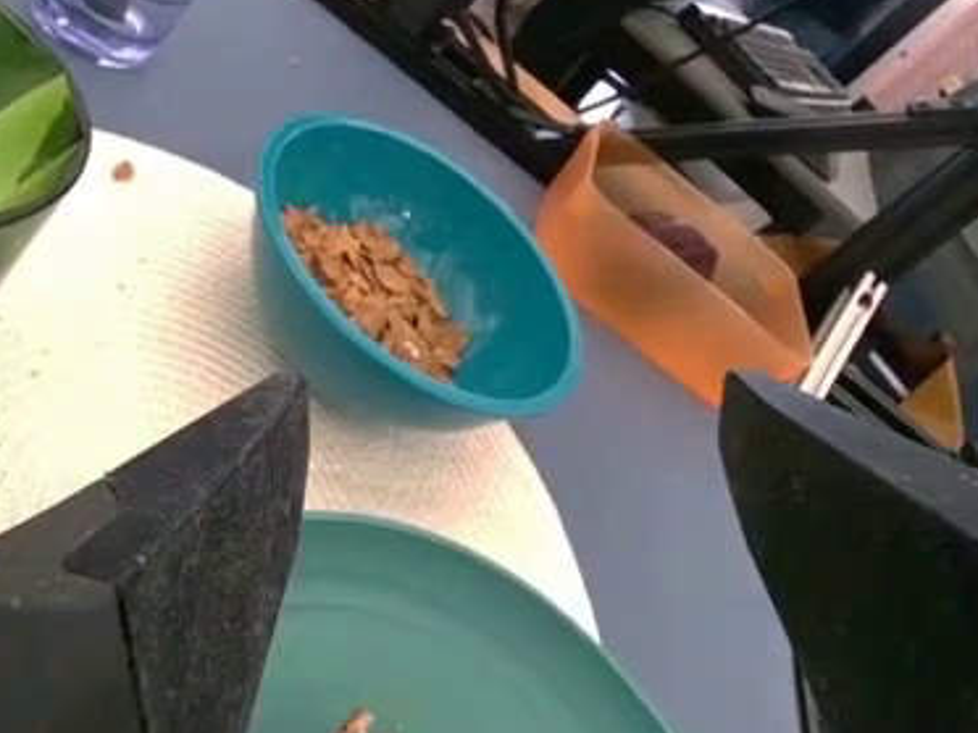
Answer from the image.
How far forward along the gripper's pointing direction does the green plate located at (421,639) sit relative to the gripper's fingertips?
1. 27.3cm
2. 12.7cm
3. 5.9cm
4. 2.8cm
2

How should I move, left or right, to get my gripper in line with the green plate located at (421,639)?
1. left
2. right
1

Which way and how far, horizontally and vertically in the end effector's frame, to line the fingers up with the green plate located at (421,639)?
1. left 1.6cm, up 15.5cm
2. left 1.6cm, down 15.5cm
2

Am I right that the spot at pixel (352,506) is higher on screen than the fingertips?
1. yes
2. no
2

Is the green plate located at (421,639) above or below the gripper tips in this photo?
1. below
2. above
1

